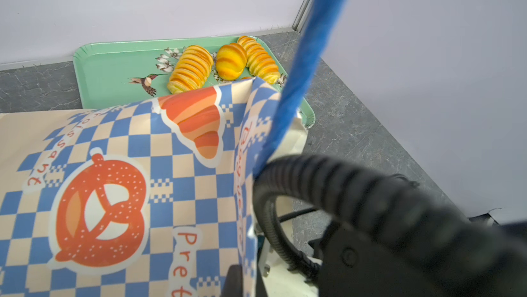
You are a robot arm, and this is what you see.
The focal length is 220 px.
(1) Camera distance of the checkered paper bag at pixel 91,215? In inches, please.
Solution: Close to 6.0 in.
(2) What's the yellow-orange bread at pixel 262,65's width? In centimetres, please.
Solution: 6.0 cm wide.
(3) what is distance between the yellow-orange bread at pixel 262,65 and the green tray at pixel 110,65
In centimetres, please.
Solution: 32.3 cm or so.
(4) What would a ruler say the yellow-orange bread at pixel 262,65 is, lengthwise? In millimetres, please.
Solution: Probably 138 mm.
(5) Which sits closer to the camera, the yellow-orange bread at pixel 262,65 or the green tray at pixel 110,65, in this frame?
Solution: The green tray is nearer the lens.
